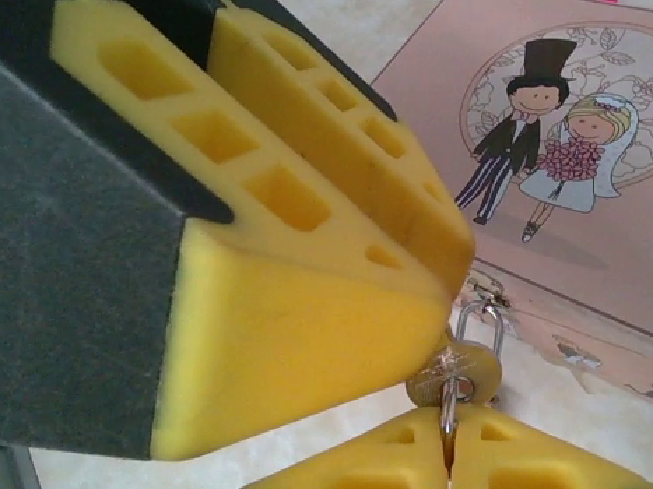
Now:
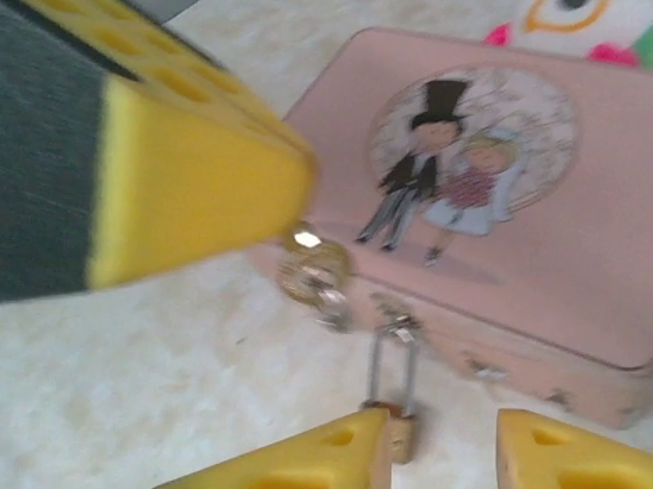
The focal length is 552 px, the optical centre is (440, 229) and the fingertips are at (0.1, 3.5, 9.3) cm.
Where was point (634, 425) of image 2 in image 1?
out of view
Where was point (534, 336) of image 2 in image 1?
[639, 327]
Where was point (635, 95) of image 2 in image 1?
out of view
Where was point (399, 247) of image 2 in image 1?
[492, 220]
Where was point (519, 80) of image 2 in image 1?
[632, 41]
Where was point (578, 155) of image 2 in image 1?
out of view
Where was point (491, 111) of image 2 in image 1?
[599, 74]
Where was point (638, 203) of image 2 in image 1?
out of view
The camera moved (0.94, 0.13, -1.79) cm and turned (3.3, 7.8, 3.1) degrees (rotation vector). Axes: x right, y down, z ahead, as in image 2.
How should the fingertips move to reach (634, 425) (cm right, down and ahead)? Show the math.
In image 1: out of view, so can't triangulate
Depth by eye ≈ 28.3 cm
Right of the camera = (x − centre x) × depth ÷ focal length = (634 − 440) × 28.3 ÷ 552 = 9.9 cm
Down from the camera = (y − centre y) × depth ÷ focal length = (425 − 229) × 28.3 ÷ 552 = 10.0 cm
From the fingertips = (right, down, depth) − fingertips = (9.9, 10.0, 28.3) − (0.1, 3.5, 9.3) = (9.8, 6.5, 19.0) cm
Would closing now pinch that exact spot? no
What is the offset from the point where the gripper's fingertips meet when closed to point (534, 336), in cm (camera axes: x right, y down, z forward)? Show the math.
In image 1: (639, 327)
Lens distortion: small
Corrected for the turn = (639, 327) rotated by (-3.3, -7.8, -3.1) degrees = (565, 347)
Shift in x = 565 − 534 = 31 px
Pixels from centre = 565 − 440 = 125 px
Depth = (focal length × move right − pixels from centre × move ahead) ÷ shift = (552 × 0.94 − 125 × (-1.79)) ÷ 31 = (518.88 − (-223.75)) ÷ 31 = 742.63 ÷ 31 = 24.0 cm
Right of the camera = (x − centre x) × depth ÷ focal length = (534 − 440) × 24.0 ÷ 552 = 4.1 cm
Down from the camera = (y − centre y) × depth ÷ focal length = (336 − 229) × 24.0 ÷ 552 = 4.7 cm
From the fingertips = (right, down, depth) − fingertips = (4.1, 4.7, 24.0) − (0.1, 3.5, 9.3) = (4.0, 1.2, 14.7) cm
Would closing now pinch that exact spot? no
